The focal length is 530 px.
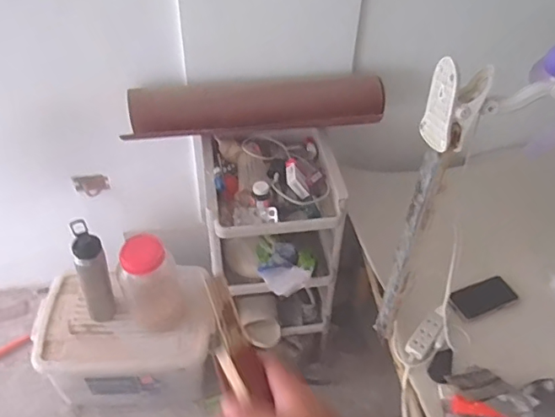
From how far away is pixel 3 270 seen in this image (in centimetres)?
180.6

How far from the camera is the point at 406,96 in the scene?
4.462ft

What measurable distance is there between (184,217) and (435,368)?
0.85 metres

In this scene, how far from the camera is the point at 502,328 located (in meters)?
1.19

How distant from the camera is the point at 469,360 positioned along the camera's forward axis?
1.15 meters

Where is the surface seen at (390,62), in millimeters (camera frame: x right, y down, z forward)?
(284, -369, 1329)

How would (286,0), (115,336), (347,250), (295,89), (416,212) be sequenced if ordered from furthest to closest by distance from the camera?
(347,250)
(115,336)
(295,89)
(286,0)
(416,212)

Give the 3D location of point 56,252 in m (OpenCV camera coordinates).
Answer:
(-0.746, 0.149, 1.777)

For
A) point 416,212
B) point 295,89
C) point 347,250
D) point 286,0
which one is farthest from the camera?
point 347,250

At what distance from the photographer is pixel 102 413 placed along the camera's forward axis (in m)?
1.56

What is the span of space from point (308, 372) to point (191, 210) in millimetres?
616

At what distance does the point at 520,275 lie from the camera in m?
1.27

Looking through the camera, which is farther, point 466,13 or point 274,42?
point 466,13

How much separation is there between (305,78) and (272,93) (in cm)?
9.4

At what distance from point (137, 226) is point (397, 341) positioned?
0.85 m

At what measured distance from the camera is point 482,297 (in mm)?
1223

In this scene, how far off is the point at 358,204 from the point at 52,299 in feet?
2.98

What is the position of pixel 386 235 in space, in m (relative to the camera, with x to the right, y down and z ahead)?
(0.300, 0.073, 1.451)

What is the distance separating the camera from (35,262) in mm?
1799

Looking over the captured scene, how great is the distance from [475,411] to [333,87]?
80.8 cm

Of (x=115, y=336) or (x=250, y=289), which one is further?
(x=115, y=336)

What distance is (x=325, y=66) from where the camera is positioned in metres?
1.32

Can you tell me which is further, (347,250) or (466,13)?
(347,250)
